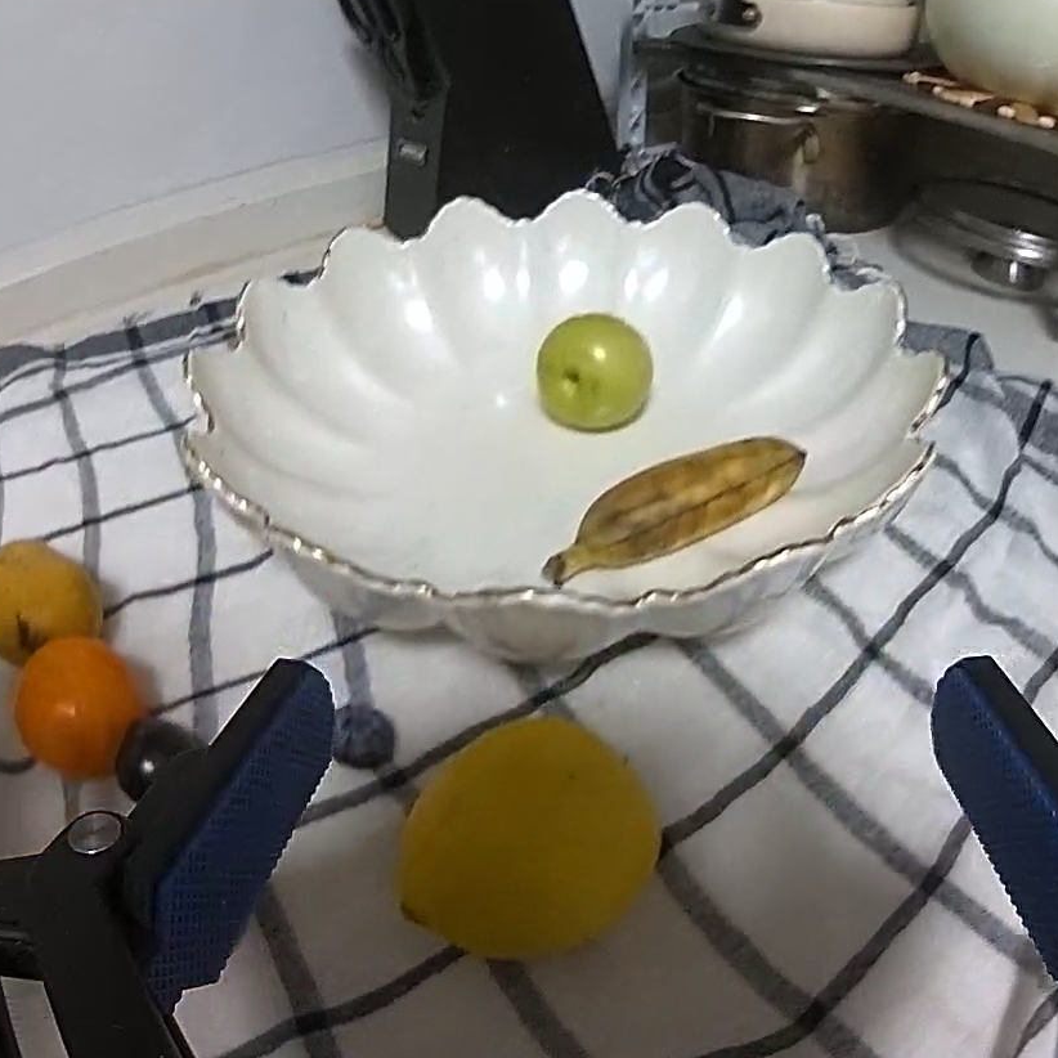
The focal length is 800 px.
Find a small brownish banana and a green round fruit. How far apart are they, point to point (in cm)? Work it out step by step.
Small brownish banana: pixel (673, 505), depth ≈ 26.6 cm
Green round fruit: pixel (595, 371), depth ≈ 31.6 cm
Gap across the image ≈ 5.7 cm
Depth gap = 31.6 − 26.6 = 5.0 cm
Distance = √(gap across the image² + depth gap²) = √(5.7² + 5.0²) = 7.6 cm
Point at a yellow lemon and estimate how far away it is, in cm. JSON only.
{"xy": [530, 841], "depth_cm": 15.0}
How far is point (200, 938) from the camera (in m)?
0.06
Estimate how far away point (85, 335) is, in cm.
42.9
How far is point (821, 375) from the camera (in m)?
0.34
